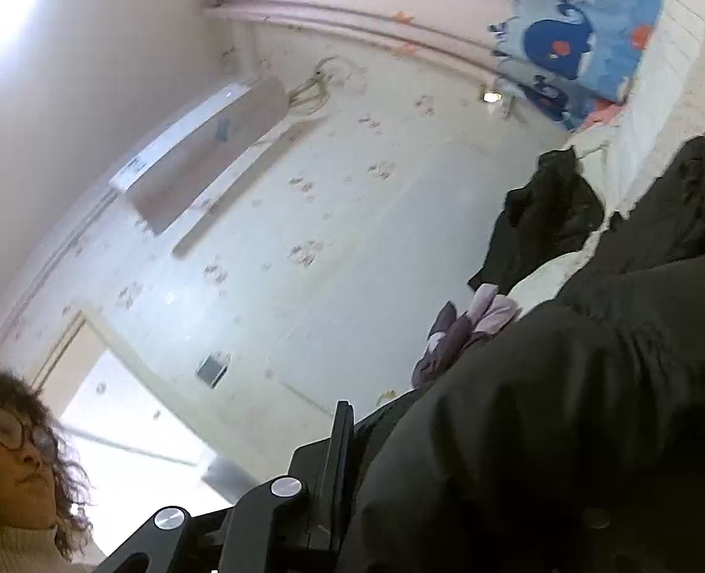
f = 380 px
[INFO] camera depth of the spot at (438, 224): 1.47 m
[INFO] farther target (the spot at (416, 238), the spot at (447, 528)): the spot at (416, 238)
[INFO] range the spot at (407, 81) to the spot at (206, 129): 0.93 m
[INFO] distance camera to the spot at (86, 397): 1.41 m
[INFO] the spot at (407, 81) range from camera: 1.60 m
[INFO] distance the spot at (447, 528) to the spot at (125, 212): 1.93 m
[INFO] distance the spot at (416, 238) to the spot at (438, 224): 0.12 m
